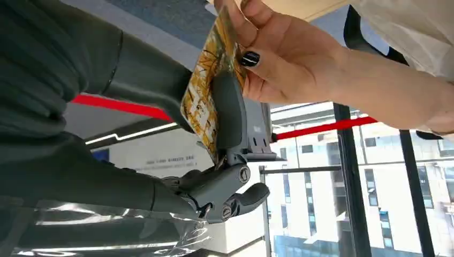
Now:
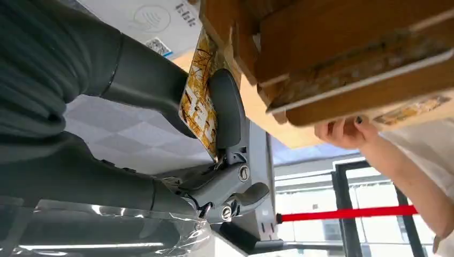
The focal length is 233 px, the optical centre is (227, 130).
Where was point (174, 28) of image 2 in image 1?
out of view
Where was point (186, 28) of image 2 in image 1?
out of view
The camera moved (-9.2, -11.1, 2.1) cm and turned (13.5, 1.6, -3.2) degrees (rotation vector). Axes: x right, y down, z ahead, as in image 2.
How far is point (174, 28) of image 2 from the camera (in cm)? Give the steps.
Match in image 1: out of view, so can't triangulate
Depth by eye ≈ 21.7 cm
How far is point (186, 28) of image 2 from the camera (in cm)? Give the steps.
Match in image 1: out of view, so can't triangulate
Depth by eye ≈ 21.7 cm
